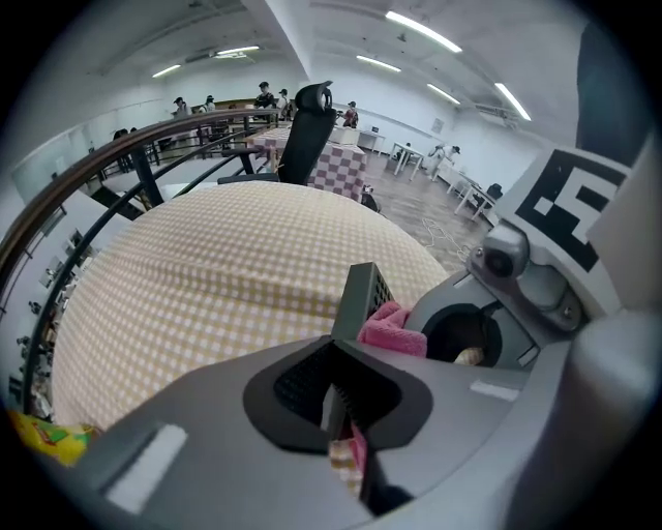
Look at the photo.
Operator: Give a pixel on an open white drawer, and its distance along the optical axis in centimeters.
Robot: not visible
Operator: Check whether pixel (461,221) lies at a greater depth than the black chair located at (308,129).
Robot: yes
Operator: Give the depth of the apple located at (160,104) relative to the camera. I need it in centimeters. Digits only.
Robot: not in this picture
